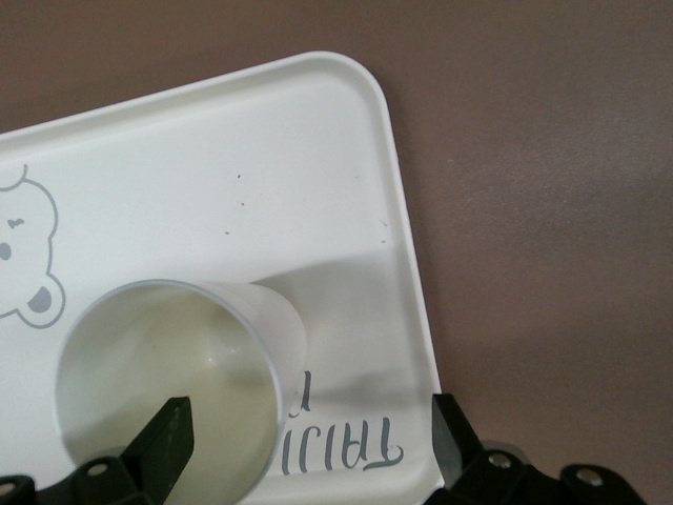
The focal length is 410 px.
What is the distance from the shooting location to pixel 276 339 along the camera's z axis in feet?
0.508

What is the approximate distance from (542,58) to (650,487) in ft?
0.665

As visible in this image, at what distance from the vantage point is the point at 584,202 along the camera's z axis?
18.5cm

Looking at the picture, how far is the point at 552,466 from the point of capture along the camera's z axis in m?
0.190

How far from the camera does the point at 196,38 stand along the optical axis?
20.8 cm

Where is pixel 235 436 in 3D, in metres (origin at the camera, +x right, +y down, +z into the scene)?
(-0.046, 0.080, 0.178)

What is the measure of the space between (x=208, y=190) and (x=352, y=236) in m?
0.077

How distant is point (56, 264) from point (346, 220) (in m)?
0.162

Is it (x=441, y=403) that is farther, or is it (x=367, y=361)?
(x=367, y=361)

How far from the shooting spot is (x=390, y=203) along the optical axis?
7.61 inches

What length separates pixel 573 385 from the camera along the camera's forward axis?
18.8cm

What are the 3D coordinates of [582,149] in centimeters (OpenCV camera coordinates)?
(11.1, -4.8, 18.5)

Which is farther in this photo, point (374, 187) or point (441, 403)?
point (374, 187)

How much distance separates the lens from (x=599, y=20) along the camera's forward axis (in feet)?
0.599

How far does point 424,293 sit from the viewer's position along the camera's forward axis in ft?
0.645

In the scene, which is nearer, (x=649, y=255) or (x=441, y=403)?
(x=441, y=403)

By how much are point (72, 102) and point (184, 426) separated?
186 mm
